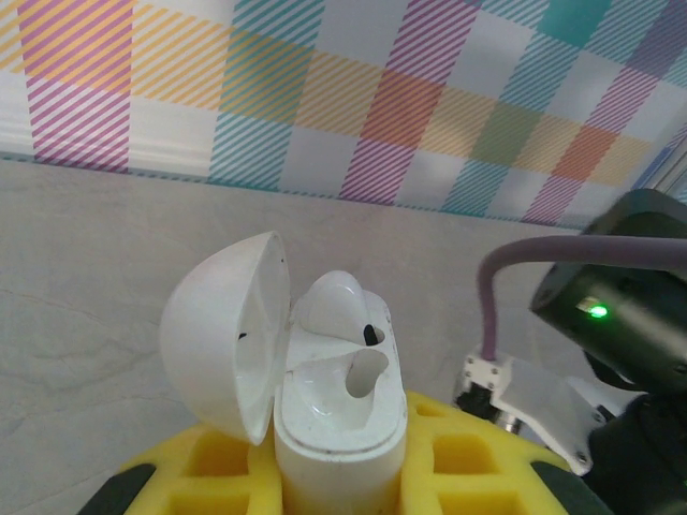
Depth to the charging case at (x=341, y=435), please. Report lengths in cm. 5.6
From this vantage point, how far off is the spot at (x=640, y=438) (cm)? 19.1
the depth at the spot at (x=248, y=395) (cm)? 6.0
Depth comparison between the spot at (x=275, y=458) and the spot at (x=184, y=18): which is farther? spot at (x=184, y=18)
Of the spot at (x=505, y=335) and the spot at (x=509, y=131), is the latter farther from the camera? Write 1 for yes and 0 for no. 1
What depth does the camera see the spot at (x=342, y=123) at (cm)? 51.5
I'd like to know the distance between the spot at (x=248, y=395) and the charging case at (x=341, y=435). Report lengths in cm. 1.4
